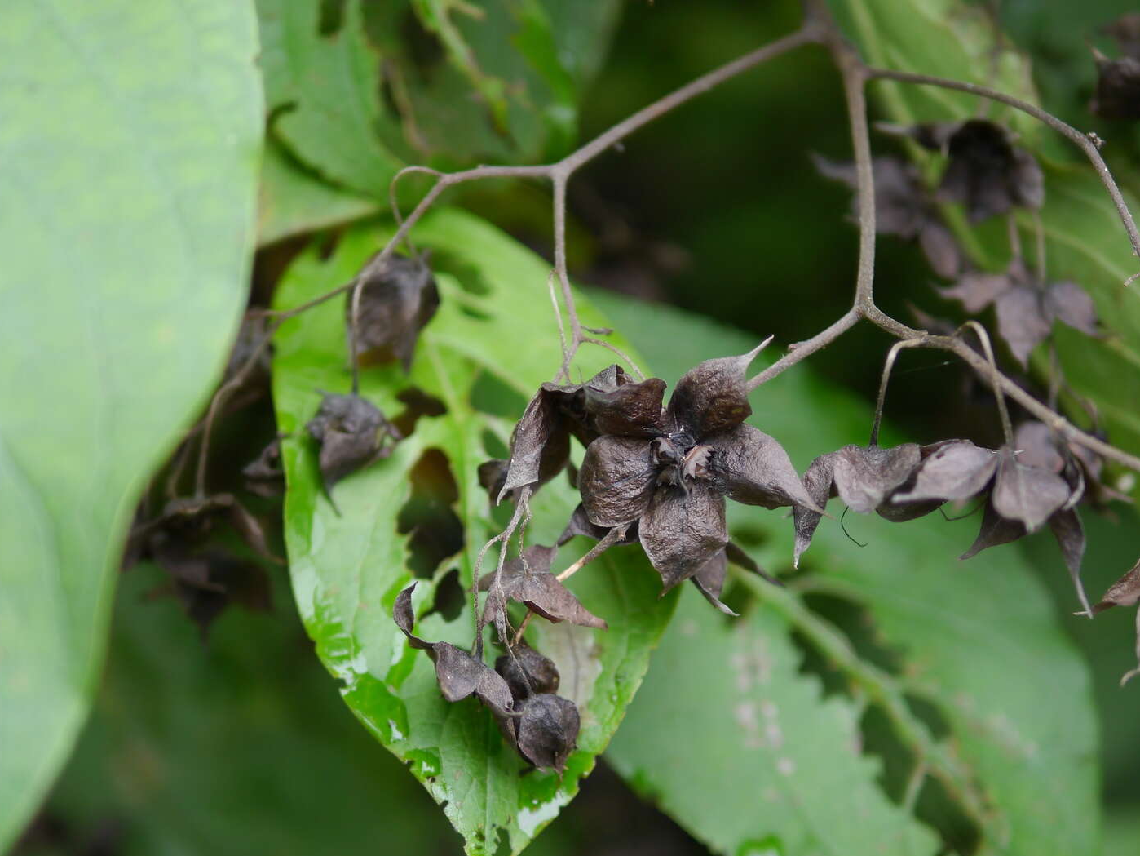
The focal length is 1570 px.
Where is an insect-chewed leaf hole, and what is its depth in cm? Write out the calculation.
Pixel: (430, 515)
Opposite edges: (426, 577), (435, 450)
Size in pixels = sqrt((435 - 426)^2 + (577 - 450)^2) = 127 px
Actual size: about 1.3 cm
Distance from the camera = focal length * actual size / size in pixels = 1570 * 1.3 / 127 = 16.1 cm
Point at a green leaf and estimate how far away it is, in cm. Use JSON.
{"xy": [906, 682], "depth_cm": 18.1}
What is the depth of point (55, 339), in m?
0.12
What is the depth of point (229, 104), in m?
0.13
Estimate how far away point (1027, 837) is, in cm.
17.4
